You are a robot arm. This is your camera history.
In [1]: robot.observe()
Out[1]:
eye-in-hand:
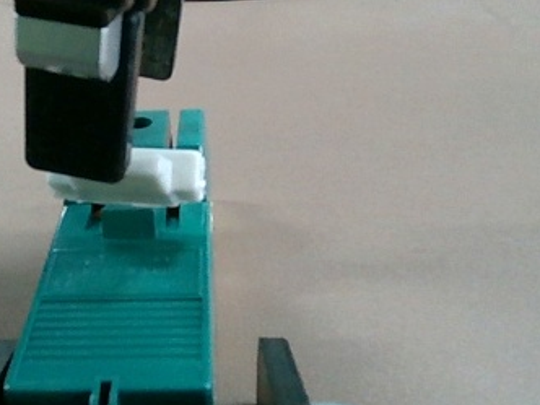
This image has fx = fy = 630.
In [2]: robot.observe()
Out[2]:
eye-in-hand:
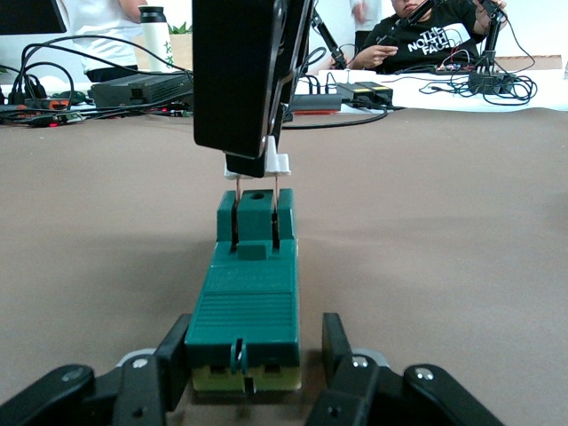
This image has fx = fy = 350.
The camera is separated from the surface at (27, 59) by 0.665 meters.
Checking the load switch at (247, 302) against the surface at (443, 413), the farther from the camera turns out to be the load switch at (247, 302).
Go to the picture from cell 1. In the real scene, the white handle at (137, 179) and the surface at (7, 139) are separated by 0.163 meters, point to point.
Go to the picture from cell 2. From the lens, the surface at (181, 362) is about 0.134 meters away.
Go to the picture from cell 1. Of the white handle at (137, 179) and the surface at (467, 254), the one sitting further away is the surface at (467, 254).
